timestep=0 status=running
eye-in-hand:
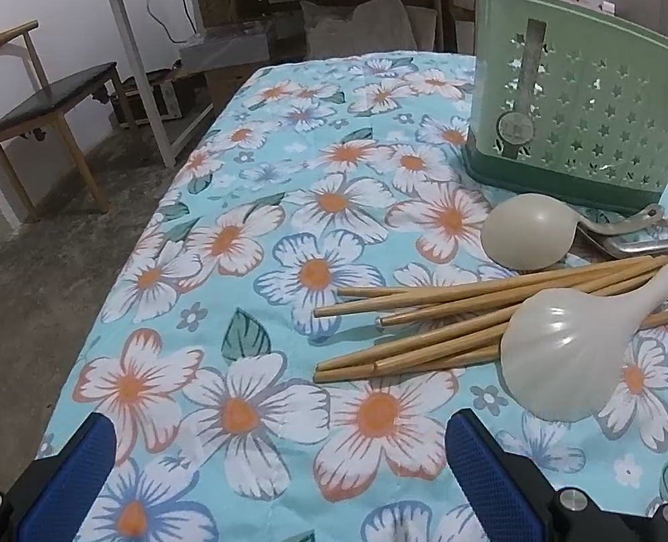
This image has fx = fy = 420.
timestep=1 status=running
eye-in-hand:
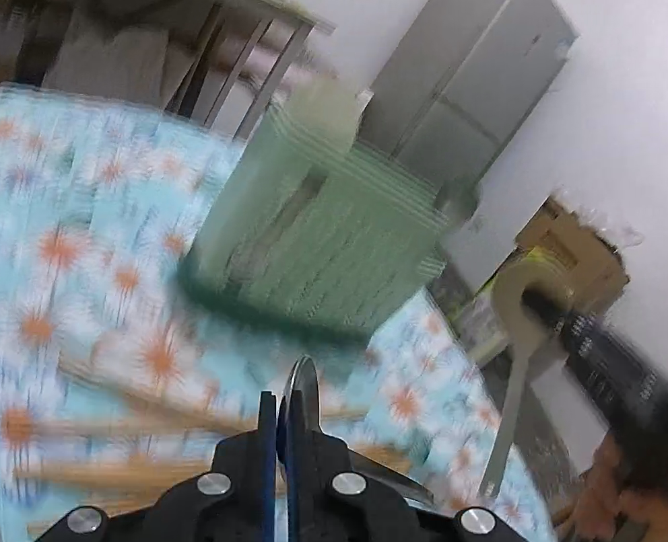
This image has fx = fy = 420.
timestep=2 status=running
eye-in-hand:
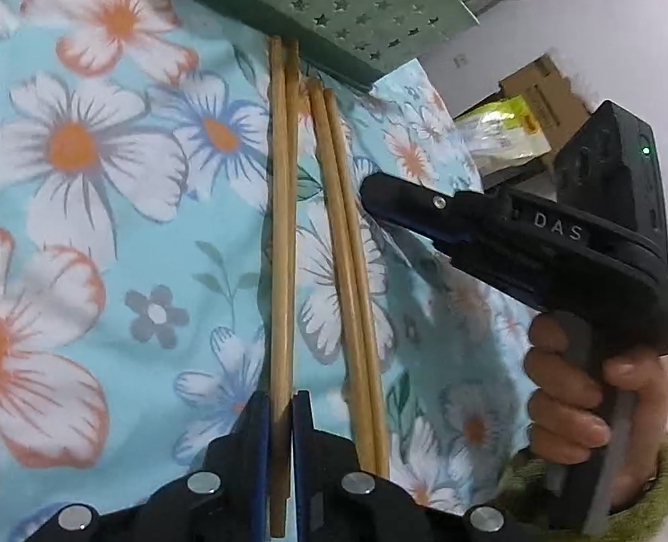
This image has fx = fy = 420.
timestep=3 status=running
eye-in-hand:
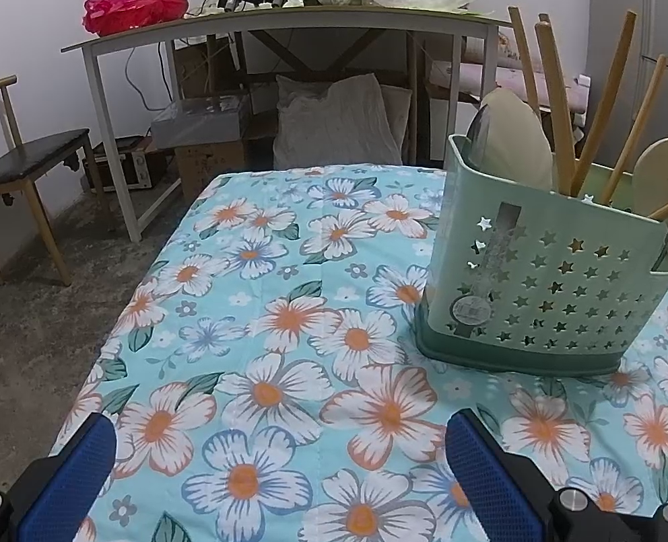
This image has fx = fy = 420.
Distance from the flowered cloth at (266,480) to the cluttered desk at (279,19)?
98.1 cm
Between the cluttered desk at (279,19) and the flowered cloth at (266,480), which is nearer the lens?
the flowered cloth
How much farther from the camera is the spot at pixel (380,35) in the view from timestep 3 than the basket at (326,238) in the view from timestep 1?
138.4 cm
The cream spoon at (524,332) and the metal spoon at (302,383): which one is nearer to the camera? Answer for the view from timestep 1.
the metal spoon
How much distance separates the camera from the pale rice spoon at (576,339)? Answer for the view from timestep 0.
16.8 cm
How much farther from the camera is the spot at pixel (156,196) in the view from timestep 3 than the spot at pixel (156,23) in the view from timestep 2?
146.0 cm
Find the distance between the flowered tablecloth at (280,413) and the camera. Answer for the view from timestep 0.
16.8 cm
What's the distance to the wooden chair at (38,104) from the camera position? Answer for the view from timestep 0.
97.4 cm
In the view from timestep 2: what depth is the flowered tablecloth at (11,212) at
8.0 cm
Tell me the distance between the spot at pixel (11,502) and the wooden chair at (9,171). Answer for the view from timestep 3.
129.7 cm
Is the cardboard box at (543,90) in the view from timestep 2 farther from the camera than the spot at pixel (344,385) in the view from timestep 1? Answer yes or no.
yes
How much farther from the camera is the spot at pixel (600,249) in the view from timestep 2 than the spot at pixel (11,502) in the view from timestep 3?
8.7 cm
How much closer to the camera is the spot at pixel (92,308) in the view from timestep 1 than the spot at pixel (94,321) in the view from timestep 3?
79.2 cm
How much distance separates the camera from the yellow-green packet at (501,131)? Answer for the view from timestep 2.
144.8 cm
